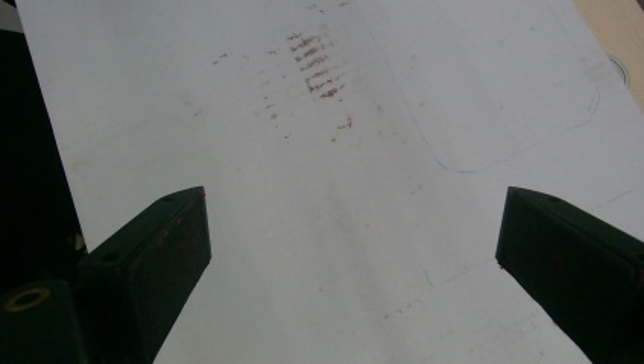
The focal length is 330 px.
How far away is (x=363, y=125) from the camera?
0.976 feet

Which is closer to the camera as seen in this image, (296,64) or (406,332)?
(406,332)

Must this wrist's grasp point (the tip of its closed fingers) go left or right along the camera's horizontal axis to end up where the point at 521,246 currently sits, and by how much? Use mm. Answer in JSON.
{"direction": "right", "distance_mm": 44}

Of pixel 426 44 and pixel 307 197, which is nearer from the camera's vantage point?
pixel 307 197

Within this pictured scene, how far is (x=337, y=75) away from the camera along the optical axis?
1.004 feet

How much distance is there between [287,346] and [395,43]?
28.6 centimetres

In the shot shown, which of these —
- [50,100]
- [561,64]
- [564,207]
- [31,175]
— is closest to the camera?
[564,207]

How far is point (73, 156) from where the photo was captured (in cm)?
28.5

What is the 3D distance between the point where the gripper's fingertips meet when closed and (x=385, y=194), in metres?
0.180

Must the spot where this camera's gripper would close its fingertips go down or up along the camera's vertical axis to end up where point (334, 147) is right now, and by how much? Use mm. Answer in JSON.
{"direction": "up", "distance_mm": 36}

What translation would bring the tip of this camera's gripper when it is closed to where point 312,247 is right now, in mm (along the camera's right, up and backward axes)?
(-17, -49, -164)

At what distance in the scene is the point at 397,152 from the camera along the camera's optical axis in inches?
11.58

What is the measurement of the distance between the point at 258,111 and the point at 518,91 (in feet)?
0.798

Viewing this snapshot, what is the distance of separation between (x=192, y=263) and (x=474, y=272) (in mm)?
257

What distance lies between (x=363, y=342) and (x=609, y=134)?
0.293 m

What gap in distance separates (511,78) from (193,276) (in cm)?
33.4

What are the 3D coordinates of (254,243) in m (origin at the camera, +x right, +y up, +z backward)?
(-0.056, -0.052, -0.275)

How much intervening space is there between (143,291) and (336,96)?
26.4cm

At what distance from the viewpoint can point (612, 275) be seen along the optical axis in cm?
6.1

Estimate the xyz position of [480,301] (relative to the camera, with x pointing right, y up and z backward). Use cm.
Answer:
(13.2, -9.9, -27.2)

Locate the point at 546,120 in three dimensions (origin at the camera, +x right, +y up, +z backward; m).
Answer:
(0.209, 0.057, -0.304)

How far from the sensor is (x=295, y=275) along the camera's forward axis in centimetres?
27.1

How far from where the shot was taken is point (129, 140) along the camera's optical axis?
0.289 m

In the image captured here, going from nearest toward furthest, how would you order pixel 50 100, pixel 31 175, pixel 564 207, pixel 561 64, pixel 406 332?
pixel 564 207 < pixel 406 332 < pixel 50 100 < pixel 561 64 < pixel 31 175

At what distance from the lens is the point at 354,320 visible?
10.48 inches

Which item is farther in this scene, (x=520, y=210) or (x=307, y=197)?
(x=307, y=197)

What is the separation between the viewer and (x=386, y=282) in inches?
10.73
